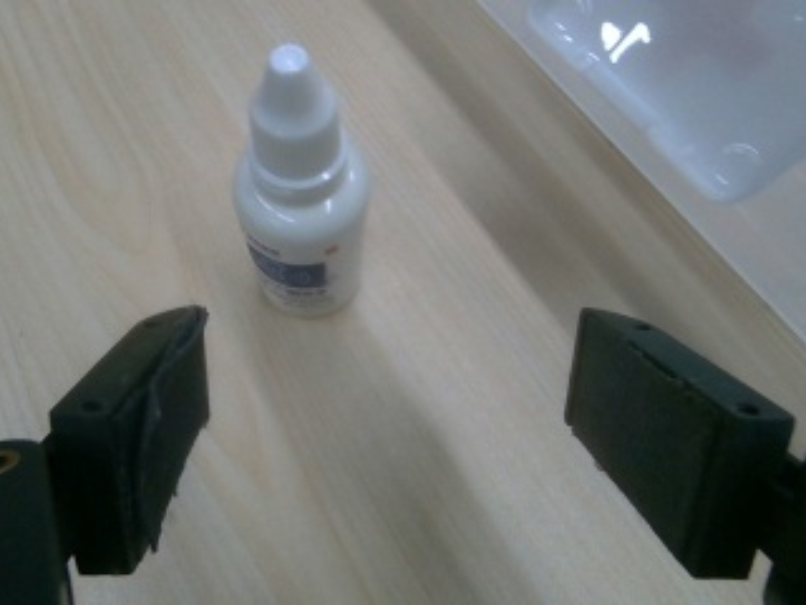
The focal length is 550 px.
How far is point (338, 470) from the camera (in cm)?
14.6
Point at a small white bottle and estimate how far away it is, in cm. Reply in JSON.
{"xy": [303, 187], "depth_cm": 10.6}
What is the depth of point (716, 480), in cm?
6.7
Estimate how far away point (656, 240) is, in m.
0.170
